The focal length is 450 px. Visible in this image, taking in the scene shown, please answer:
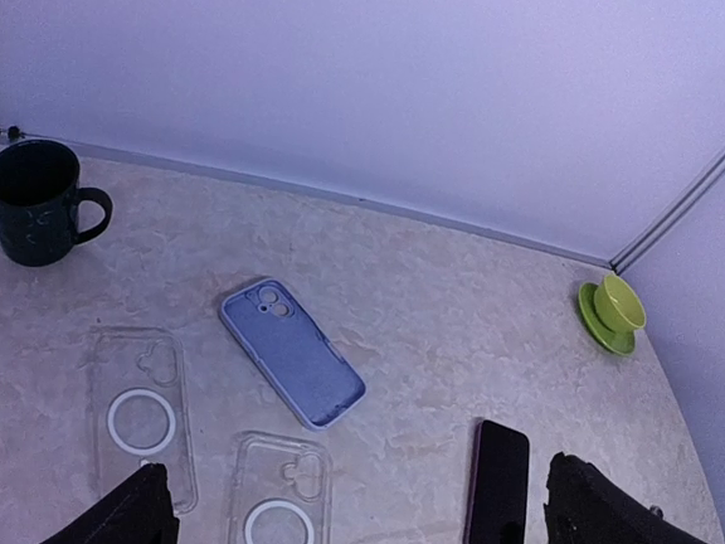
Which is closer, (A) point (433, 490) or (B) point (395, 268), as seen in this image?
(A) point (433, 490)

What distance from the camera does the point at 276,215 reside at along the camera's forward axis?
513 mm

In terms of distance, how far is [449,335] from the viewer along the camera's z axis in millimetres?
516

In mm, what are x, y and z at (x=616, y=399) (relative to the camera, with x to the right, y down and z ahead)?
(388, 195, 587)

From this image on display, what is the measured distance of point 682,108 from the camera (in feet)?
1.889

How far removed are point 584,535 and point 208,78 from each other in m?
0.504

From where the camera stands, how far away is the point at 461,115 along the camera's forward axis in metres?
0.545

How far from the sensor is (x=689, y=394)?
71.0 centimetres

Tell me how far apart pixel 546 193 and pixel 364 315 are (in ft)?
1.357

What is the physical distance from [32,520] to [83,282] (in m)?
0.215

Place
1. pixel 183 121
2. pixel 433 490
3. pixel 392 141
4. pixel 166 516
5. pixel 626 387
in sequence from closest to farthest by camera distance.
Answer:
1. pixel 166 516
2. pixel 433 490
3. pixel 183 121
4. pixel 392 141
5. pixel 626 387

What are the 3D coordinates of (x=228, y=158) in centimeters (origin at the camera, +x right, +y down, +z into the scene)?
(-16.9, -14.4, 53.3)

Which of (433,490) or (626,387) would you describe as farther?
(626,387)

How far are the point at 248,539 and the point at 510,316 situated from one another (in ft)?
1.456

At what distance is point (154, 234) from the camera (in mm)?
421

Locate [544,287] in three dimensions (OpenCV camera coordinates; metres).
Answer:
(0.294, 0.026, 0.679)

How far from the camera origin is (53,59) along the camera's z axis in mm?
369

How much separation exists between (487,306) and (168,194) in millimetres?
426

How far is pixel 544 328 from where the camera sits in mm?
612

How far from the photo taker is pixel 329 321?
0.452 m

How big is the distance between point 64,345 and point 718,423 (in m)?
1.020

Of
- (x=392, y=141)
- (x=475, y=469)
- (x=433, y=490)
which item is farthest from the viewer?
(x=392, y=141)

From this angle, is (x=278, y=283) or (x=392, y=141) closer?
(x=278, y=283)
